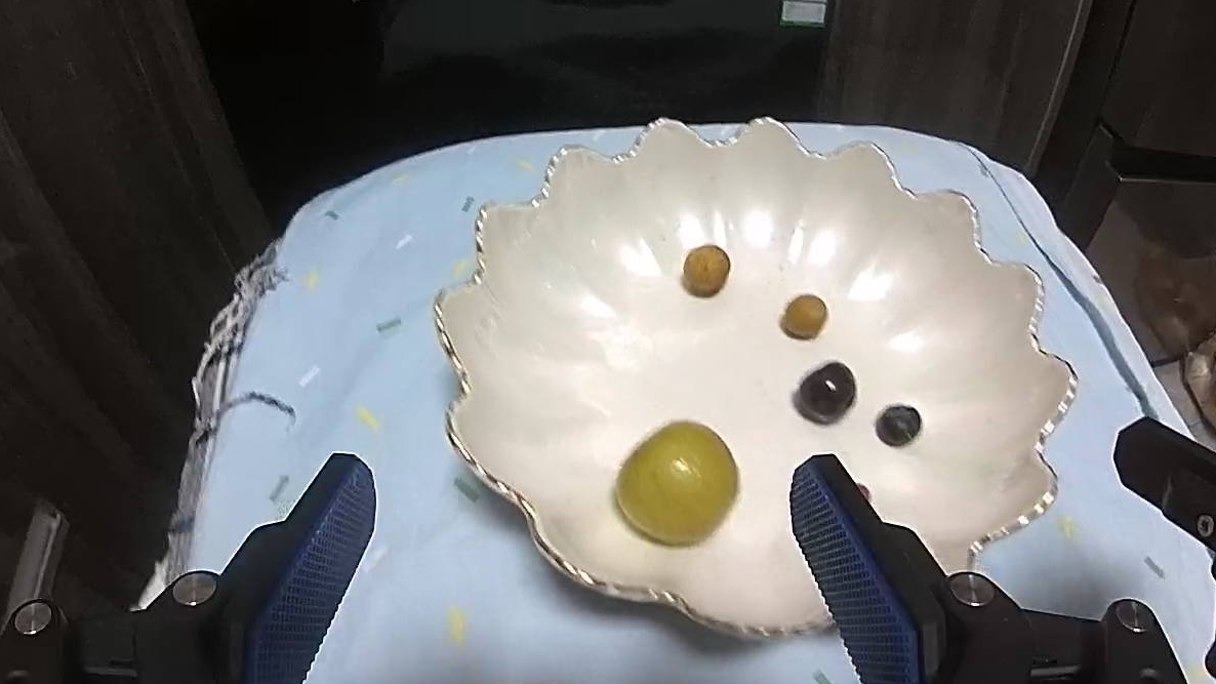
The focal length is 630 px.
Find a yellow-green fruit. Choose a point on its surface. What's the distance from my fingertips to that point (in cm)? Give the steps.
Where the fingertips would meet: pixel (585, 462), depth ≈ 13.1 cm
Yellow-green fruit: pixel (678, 482), depth ≈ 22.1 cm
Forward = object depth − fingertip depth = 22.1 − 13.1 = 9.0 cm
Right of the fingertips ≈ 3.3 cm
Down from the fingertips ≈ 3.2 cm
Straight-line distance = √(forward² + right² + down²) = √(9.0² + 3.3² + 3.2²) = 10.1 cm
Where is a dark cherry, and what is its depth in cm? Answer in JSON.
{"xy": [826, 393], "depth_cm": 27.0}
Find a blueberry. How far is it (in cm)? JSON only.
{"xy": [898, 424], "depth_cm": 26.3}
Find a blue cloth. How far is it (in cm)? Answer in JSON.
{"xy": [386, 582], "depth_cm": 23.9}
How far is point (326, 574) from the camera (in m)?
0.087
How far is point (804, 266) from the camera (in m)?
0.346
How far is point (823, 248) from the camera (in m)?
0.344
